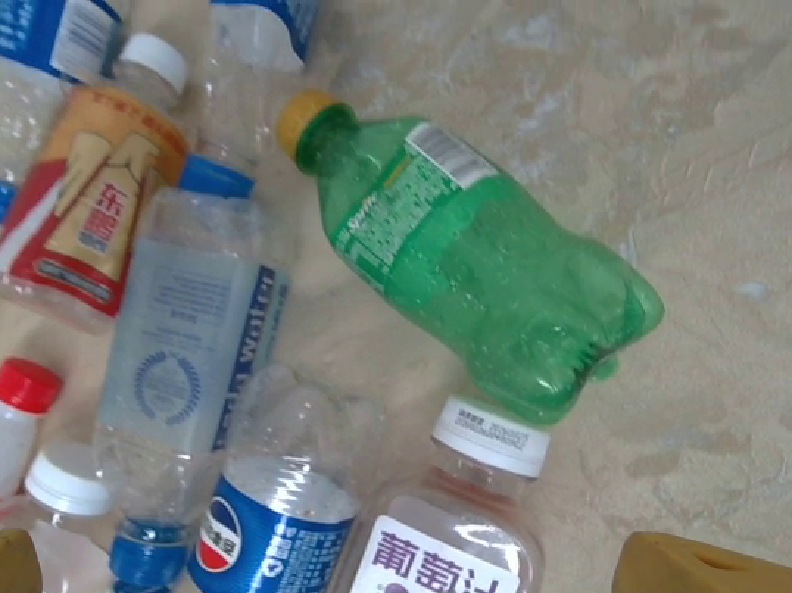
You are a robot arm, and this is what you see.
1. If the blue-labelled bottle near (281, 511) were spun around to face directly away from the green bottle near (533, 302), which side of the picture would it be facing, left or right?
left
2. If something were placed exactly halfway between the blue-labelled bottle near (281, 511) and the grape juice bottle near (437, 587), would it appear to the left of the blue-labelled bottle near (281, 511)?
no
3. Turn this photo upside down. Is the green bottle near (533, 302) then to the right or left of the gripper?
left
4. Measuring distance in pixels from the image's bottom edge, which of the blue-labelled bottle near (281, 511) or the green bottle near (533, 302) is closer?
the blue-labelled bottle
